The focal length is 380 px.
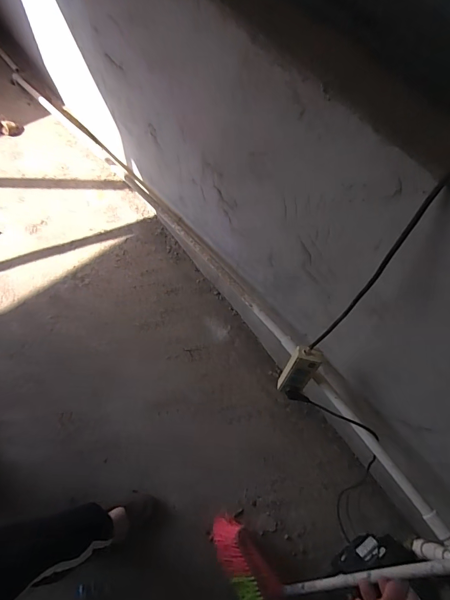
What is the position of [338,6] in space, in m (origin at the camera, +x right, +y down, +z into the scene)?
(0.173, -0.446, 0.571)

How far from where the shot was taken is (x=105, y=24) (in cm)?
100.2

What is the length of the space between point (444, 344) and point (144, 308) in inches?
37.05

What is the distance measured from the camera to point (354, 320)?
0.762 meters

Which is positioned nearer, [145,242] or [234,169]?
[234,169]

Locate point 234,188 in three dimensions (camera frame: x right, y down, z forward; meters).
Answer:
(0.024, -0.269, 0.906)

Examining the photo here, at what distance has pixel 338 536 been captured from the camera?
102.1 centimetres

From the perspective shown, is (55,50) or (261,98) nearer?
(261,98)

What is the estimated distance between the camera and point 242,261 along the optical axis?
105.7 centimetres

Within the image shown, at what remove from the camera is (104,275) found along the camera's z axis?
1.358 metres

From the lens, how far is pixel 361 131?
0.524 meters

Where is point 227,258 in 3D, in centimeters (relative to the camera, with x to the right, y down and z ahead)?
(0.8, -12.3, 110.2)

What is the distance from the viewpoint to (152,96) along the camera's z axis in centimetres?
99.1

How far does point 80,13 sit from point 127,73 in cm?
23.6

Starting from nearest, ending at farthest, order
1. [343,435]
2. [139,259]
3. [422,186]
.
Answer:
[422,186] → [343,435] → [139,259]

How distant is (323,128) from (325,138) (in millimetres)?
17

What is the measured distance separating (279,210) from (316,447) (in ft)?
2.365

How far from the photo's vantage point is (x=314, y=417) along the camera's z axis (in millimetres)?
1155

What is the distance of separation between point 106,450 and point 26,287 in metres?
0.638

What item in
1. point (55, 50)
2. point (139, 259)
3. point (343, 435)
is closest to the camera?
point (343, 435)

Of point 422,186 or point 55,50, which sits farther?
point 55,50

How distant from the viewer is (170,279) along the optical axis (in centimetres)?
136.2

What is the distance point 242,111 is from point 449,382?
0.636m
